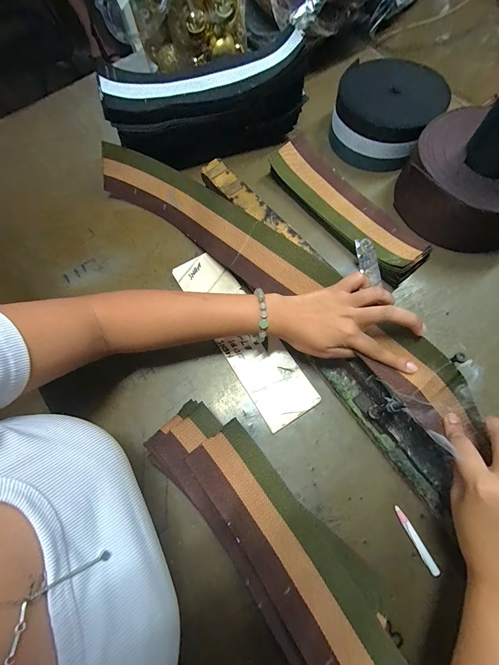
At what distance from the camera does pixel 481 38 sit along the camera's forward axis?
2.293ft

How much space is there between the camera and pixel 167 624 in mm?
216

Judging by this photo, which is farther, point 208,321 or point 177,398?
point 177,398

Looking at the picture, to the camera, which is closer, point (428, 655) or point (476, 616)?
point (476, 616)

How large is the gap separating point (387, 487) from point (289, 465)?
11.6 centimetres

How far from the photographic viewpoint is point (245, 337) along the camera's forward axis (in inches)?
15.51

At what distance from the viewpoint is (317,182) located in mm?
459

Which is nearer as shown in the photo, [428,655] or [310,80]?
[428,655]

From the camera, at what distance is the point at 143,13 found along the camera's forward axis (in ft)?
1.581

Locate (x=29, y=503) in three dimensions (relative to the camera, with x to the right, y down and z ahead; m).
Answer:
(-0.139, 0.108, 0.179)

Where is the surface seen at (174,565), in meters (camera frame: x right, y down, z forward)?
(-0.084, 0.260, 0.317)

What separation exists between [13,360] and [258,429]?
256 millimetres

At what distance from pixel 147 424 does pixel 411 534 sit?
328 millimetres

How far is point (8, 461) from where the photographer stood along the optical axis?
0.185 metres

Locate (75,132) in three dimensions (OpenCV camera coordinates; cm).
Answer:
(-40.0, -46.0, 65.3)

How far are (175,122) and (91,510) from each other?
0.492 m

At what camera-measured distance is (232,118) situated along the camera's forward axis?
0.446m

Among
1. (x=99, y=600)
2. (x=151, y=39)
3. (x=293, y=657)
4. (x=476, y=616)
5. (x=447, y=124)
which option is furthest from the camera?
(x=151, y=39)

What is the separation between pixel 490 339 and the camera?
0.385 m

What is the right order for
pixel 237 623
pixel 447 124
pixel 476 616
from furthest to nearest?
1. pixel 447 124
2. pixel 237 623
3. pixel 476 616

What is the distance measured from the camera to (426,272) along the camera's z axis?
1.370 ft

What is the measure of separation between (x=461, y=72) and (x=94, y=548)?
122.8 centimetres

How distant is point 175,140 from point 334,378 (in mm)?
438
